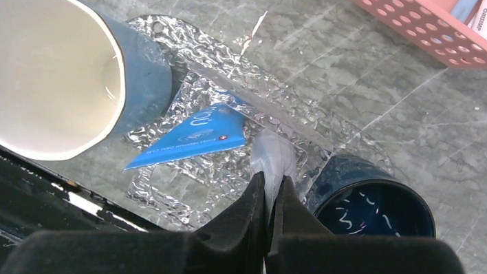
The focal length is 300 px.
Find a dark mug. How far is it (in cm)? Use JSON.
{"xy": [373, 211], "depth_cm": 26.4}
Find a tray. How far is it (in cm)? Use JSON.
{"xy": [222, 62], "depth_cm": 25.6}
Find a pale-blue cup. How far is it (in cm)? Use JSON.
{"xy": [50, 69], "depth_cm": 17.9}
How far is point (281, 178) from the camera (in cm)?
13.3
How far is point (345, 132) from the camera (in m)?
0.275
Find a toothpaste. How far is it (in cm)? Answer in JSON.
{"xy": [195, 140], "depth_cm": 13.5}
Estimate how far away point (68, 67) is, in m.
0.191
